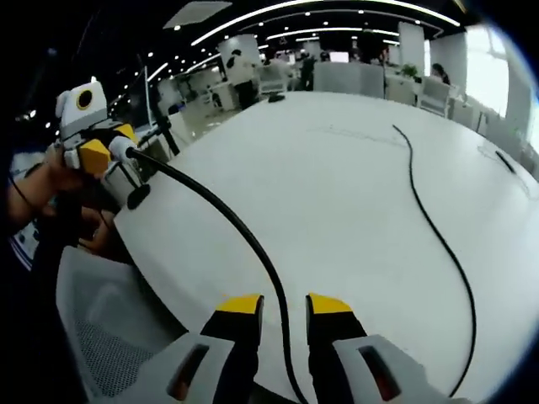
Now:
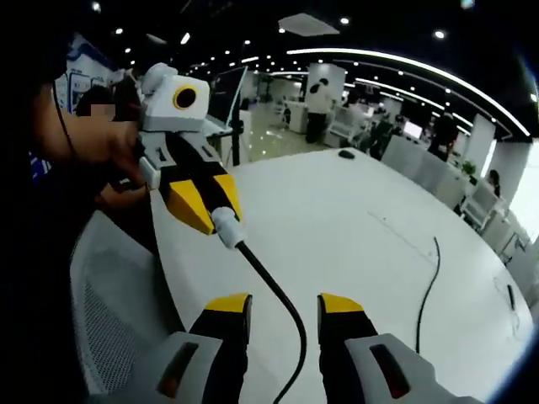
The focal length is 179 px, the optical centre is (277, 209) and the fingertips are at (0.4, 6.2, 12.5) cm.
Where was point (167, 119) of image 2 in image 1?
[77, 122]
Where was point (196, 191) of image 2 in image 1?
[99, 145]
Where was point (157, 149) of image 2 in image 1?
[75, 144]
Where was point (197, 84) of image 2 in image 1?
[90, 86]
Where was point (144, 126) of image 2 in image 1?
[63, 136]
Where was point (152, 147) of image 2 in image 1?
[71, 145]
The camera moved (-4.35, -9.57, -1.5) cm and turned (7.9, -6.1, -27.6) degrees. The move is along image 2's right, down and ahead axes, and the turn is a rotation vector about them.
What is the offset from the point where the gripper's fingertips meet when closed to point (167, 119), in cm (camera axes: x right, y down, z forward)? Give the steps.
In image 1: (77, 122)
Lens distortion: too large to triangulate
Depth ≈ 14.1 cm
Right of the camera ≈ -11.3 cm
Down from the camera ≈ -9.2 cm
Offset = (right, down, depth) − fingertips = (-11.3, -9.2, 14.1) − (0.4, 6.2, 12.5) = (-11.7, -15.4, 1.6) cm
Between the fingers? no
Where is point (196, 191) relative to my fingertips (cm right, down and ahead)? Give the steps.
In image 1: (99, 145)
Lens distortion: too large to triangulate
Depth ≈ 13.4 cm
Right of the camera ≈ -6.5 cm
Down from the camera ≈ -1.4 cm
Offset = (right, down, depth) − fingertips = (-6.5, -1.4, 13.4) − (0.4, 6.2, 12.5) = (-6.9, -7.6, 0.9) cm
Between the fingers? no
